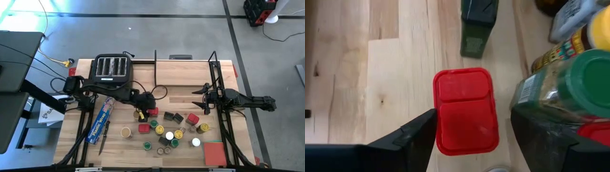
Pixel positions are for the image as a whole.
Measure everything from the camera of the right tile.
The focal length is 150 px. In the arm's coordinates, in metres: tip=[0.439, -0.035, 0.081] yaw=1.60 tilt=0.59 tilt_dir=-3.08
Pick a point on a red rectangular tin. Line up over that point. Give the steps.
Red rectangular tin: pixel (465, 111)
Going straight down, the gripper lands at: (472, 114)
Error right in the picture ≈ -0.005 m
Error up in the picture ≈ 0.001 m
Picture right, in the arm's axes = (cos(yaw), sin(yaw)) = (cos(1.60), sin(1.60)) = (-0.029, 1.000)
Picture up, in the arm's axes = (-sin(yaw), cos(yaw)) = (-1.000, -0.029)
Move = error right × picture right + error up × picture up = -0.005 × (-0.029, 1.000) + 0.001 × (-1.000, -0.029) = (-0.001, -0.005) m
Target = tip + move = (0.439, -0.035) + (-0.001, -0.005) = (0.438, -0.040) m
Length of the move = √((-0.001)² + (-0.005)²) = 0.005 m
Lined up already (within 0.02 m)? 0.005 < 0.02, so yes
